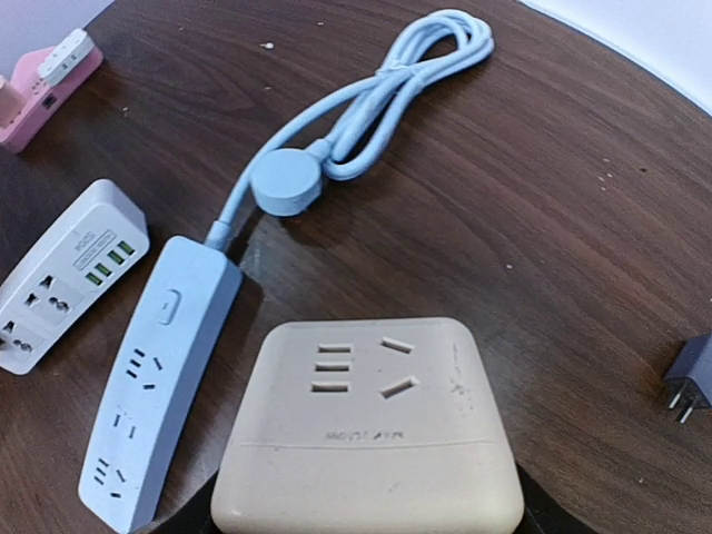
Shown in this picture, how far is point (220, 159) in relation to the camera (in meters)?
0.239

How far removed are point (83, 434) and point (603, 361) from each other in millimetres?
323

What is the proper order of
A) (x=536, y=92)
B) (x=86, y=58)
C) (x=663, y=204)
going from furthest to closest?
1. (x=86, y=58)
2. (x=536, y=92)
3. (x=663, y=204)

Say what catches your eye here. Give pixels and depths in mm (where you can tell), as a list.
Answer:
- table (534, 189): 207 mm
- dark plug (684, 378)
- beige socket block (367, 435): 64 mm

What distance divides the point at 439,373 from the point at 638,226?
0.201 meters

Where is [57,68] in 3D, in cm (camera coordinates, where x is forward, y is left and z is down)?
(25.2, 30.0, -19.4)

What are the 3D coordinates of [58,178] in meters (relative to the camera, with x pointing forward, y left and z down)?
(0.262, 0.277, -0.079)

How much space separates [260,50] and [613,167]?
0.284 meters

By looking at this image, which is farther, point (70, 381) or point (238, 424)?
point (70, 381)

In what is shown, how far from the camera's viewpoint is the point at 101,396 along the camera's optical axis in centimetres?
19.5

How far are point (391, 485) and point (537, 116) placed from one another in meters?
0.246

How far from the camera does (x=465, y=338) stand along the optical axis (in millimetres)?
87

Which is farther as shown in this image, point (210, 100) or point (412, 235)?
point (210, 100)

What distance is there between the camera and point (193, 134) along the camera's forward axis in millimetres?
250

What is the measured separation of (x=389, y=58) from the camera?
0.225m

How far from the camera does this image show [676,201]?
194 millimetres

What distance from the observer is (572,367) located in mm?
173

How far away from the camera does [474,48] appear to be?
0.228 metres
